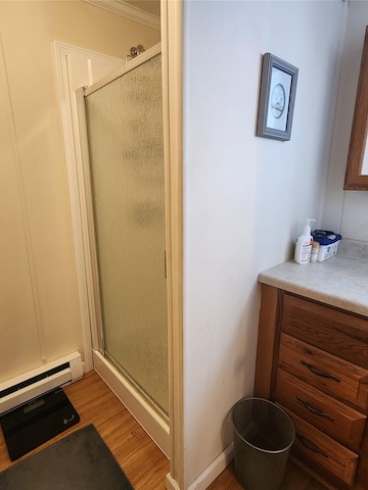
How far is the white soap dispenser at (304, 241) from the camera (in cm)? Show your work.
Edges: (307, 218), (301, 264)
Real span ≈ 21.2 cm
Span in pixels = sqrt((307 - 301)^2 + (264 - 218)^2) = 46 px
Focal length ≈ 260 px
Distance = focal length * real span / span in pixels = 260 * 21.2 / 46 = 119.8 cm
